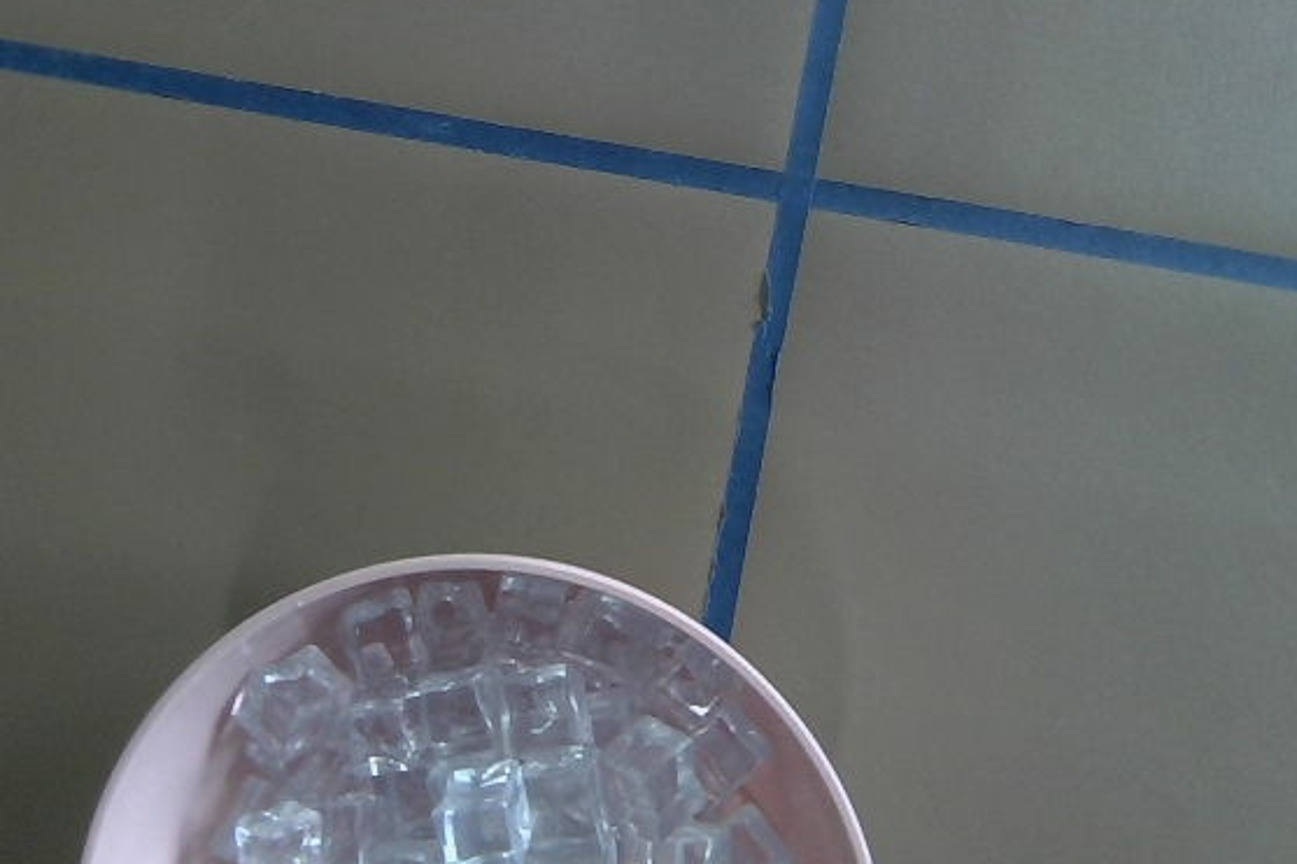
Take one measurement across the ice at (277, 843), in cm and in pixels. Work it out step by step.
Physical size ≈ 2.4 cm
Edges: (236, 843), (322, 843)
Size in the image = 322 − 236 = 86 px
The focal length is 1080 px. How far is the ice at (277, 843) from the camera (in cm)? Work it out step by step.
Depth = focal length × physical size / size in the image = 1080 × 2.4 / 86 = 30.1 cm
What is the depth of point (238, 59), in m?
0.365
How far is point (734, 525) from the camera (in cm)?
36.0
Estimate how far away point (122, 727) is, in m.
0.370
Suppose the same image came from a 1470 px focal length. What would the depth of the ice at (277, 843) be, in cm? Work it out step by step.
Depth = focal length × physical size / size in the image = 1470 × 2.4 / 86 = 41.0 cm
